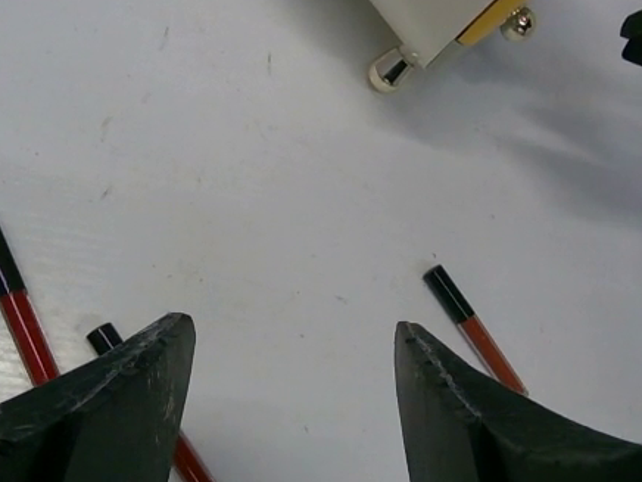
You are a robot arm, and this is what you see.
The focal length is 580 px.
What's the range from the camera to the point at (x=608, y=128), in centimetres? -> Estimated at 50.0 cm.
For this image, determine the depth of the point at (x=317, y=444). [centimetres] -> I'd say 30.8 cm.
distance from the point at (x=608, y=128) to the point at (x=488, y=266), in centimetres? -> I'd say 20.3 cm.
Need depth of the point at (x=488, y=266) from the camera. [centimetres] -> It's roughly 39.6 cm from the lens.
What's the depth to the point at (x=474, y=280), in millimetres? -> The depth is 387 mm.
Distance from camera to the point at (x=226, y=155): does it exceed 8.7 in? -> yes
